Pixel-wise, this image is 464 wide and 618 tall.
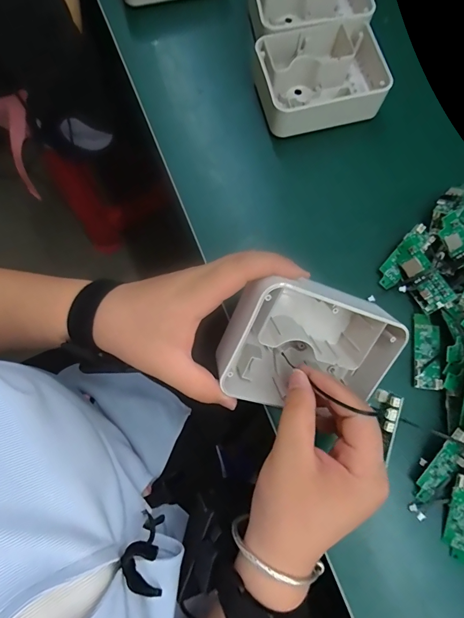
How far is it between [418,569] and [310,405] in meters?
0.192

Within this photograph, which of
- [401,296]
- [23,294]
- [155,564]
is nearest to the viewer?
[155,564]

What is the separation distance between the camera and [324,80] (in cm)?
38.6

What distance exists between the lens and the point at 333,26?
0.372 metres

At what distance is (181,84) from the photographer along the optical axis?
0.415m

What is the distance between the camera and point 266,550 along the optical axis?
0.219 meters

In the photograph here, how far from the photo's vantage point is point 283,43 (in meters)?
0.375

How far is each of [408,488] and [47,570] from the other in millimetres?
289

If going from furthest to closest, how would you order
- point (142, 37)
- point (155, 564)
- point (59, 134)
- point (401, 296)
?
point (59, 134)
point (142, 37)
point (401, 296)
point (155, 564)

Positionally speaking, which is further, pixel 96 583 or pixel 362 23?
pixel 362 23

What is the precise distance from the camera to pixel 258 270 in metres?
0.241

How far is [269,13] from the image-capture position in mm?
398

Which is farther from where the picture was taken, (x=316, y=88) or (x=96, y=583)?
(x=316, y=88)

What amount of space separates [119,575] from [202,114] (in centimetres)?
43.0

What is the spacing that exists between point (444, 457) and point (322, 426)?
122mm

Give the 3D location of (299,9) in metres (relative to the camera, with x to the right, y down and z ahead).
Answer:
(0.078, -0.345, 0.402)

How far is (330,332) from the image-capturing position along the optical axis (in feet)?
0.988

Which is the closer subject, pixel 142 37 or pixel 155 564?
pixel 155 564

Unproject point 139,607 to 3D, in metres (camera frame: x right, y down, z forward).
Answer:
(-0.056, 0.180, 0.211)

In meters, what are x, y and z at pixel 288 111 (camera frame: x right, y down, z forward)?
(0.057, -0.199, 0.353)

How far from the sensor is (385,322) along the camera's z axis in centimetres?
25.9

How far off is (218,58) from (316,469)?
0.456m

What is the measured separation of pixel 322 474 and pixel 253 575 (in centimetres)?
8.4
